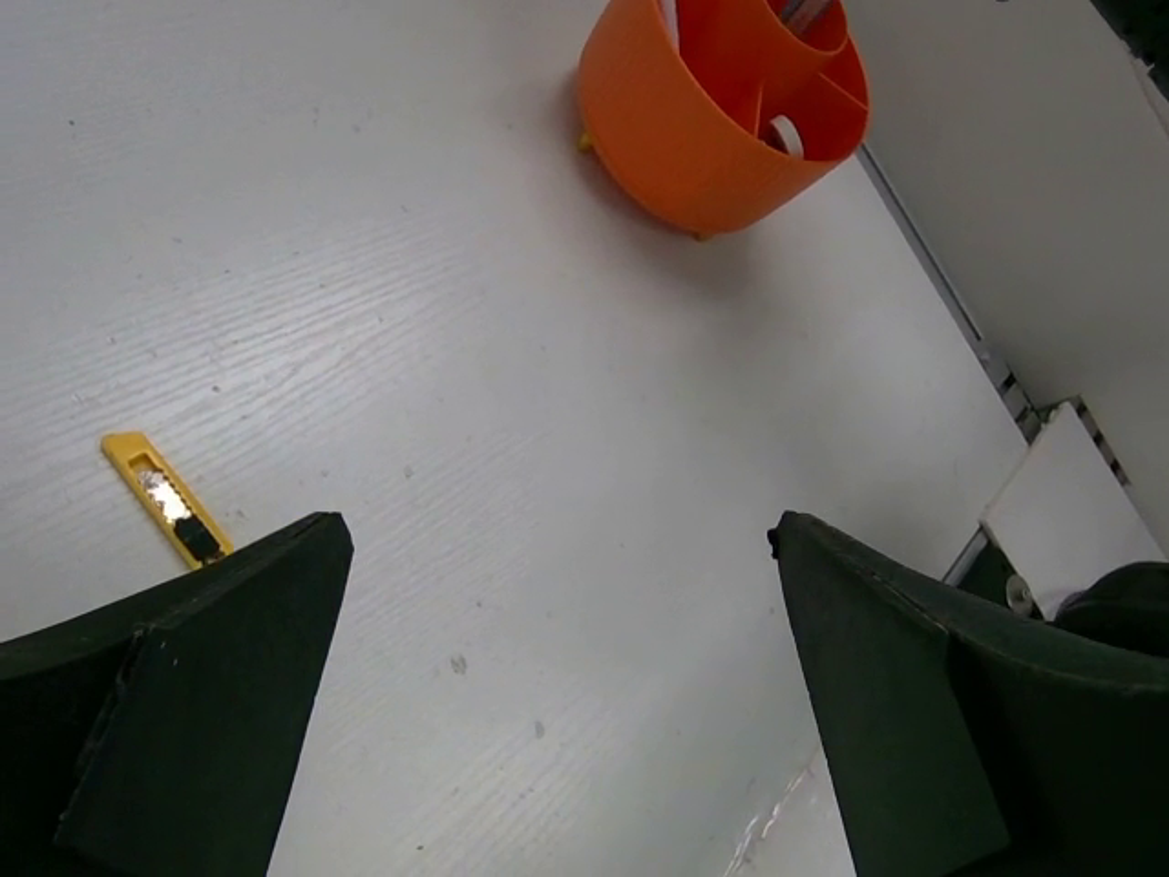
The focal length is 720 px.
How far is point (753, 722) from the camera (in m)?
0.364
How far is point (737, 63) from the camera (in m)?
0.347
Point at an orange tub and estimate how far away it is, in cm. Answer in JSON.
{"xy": [695, 126], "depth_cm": 33.9}
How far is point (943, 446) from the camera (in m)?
0.507
